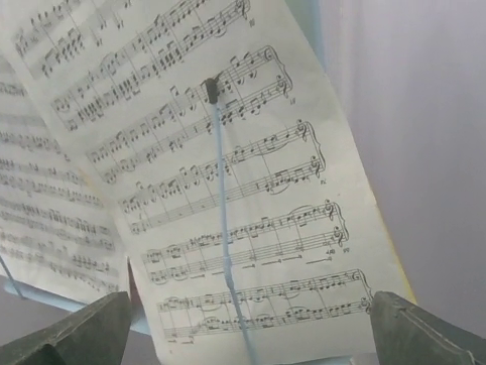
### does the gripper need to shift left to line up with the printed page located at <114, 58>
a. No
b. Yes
b

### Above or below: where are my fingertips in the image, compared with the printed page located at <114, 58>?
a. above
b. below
b

